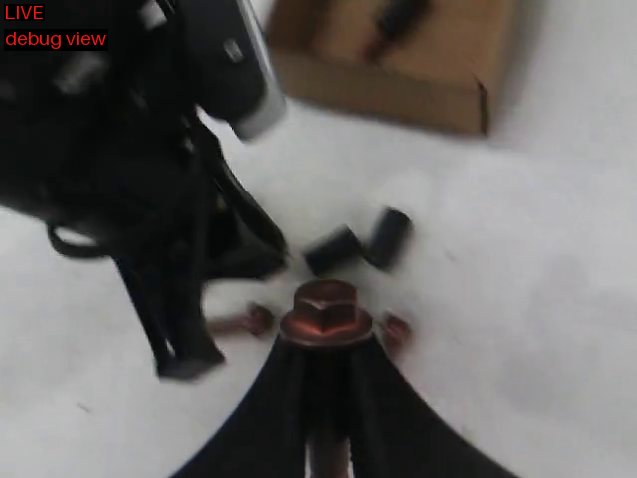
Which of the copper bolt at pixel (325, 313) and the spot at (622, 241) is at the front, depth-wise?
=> The copper bolt at pixel (325, 313)
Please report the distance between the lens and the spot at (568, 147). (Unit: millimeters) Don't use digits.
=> Two hundred forty-one millimetres
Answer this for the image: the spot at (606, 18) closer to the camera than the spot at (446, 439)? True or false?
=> False
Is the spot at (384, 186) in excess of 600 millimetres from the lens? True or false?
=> False
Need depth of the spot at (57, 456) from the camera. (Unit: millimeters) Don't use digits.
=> Two hundred forty millimetres
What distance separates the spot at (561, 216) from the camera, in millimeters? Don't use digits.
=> Two hundred thirty-six millimetres
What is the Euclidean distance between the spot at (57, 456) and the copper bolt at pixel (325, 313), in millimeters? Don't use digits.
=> Two hundred fourteen millimetres
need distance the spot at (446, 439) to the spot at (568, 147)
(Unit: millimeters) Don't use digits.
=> Two hundred eight millimetres
